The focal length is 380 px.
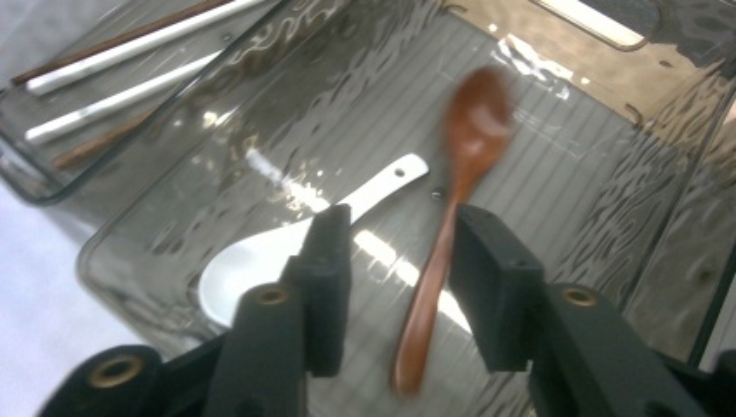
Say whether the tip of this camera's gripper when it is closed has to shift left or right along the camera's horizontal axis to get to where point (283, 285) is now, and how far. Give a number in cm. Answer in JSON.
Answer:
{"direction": "left", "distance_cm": 2.5}

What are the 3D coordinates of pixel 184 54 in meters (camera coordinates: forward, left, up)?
(0.243, 0.118, 0.099)

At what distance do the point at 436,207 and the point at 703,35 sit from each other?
15.7 centimetres

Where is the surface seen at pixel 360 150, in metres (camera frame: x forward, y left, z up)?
(0.223, 0.004, 0.034)

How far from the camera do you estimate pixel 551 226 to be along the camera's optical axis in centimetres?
21.0

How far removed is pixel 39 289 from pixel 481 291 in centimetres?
22.4

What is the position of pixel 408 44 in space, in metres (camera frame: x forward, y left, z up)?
(0.250, -0.027, 0.109)

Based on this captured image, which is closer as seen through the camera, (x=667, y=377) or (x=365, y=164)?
(x=667, y=377)

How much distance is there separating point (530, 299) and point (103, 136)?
0.240 m

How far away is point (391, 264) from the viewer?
0.657 ft

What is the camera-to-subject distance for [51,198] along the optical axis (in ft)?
0.425

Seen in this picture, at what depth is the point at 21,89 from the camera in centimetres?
22.7

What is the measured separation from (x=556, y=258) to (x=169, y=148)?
19.8 cm

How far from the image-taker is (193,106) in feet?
0.504

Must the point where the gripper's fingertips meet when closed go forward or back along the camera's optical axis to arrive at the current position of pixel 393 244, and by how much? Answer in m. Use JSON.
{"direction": "forward", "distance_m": 0.092}

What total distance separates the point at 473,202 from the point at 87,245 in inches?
6.99

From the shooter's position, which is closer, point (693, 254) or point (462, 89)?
point (693, 254)

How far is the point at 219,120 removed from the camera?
174 millimetres

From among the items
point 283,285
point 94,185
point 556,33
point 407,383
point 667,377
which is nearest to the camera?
point 667,377

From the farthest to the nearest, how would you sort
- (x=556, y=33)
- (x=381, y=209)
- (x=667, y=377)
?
(x=556, y=33) > (x=381, y=209) > (x=667, y=377)

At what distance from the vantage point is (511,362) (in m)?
0.075

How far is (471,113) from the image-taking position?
216 mm

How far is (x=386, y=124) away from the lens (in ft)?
0.752

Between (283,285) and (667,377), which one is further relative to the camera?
(283,285)

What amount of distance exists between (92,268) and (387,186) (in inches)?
5.16

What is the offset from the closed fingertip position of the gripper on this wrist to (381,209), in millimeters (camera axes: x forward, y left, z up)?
(98, 1, 6)

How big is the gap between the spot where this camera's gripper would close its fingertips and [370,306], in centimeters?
9.2
